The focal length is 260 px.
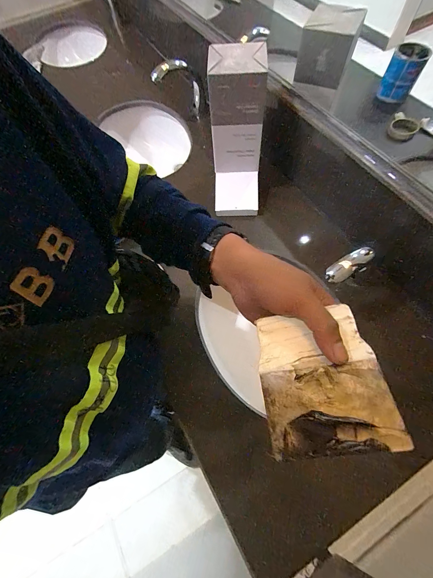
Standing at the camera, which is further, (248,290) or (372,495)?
(372,495)

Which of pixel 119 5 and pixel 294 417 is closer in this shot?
pixel 294 417

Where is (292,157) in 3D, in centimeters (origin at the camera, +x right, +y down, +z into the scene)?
(20.0, -34.1, 68.1)

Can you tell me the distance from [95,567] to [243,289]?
5.093 feet

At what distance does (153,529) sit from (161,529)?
0.137ft

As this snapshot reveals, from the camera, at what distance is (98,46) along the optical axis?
128.4cm

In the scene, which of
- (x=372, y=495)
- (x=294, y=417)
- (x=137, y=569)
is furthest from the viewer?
(x=137, y=569)

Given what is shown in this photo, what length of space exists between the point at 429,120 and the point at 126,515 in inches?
78.29

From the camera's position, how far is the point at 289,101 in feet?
1.989

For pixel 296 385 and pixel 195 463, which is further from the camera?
pixel 195 463

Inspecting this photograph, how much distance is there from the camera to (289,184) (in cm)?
72.7

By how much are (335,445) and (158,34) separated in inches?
57.97

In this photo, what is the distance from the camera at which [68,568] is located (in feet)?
3.616

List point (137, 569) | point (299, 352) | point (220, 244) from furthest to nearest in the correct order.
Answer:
1. point (137, 569)
2. point (220, 244)
3. point (299, 352)

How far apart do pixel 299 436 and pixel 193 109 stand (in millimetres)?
1108

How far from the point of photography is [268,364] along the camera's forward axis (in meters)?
0.213

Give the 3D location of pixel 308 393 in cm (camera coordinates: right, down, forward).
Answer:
(7.0, 7.9, 19.6)

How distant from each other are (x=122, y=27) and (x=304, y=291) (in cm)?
171.0

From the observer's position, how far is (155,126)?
1.088 m

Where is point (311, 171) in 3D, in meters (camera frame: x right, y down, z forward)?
(0.249, -0.304, 0.678)

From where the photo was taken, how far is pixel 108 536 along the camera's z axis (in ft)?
3.848

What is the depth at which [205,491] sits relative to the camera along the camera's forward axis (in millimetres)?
1188

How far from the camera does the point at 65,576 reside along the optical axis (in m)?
1.080
